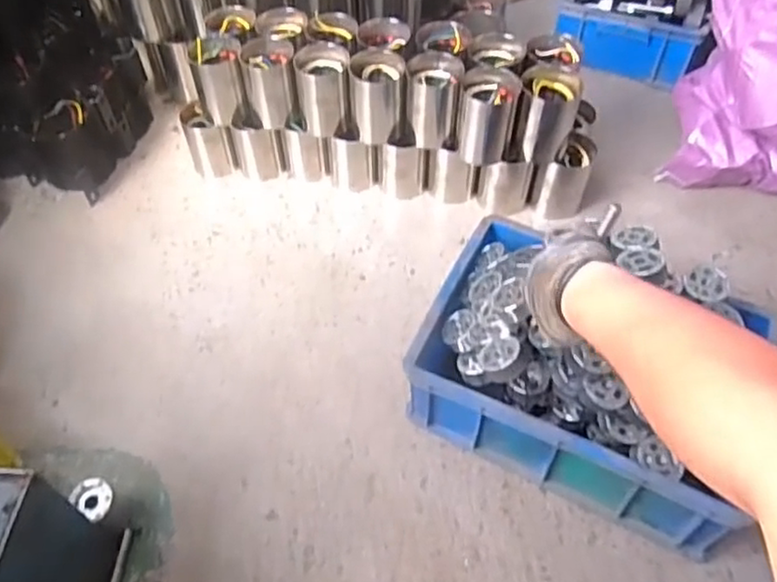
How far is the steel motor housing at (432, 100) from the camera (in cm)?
108.2
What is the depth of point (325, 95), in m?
1.084
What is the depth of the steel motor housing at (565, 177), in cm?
112.1
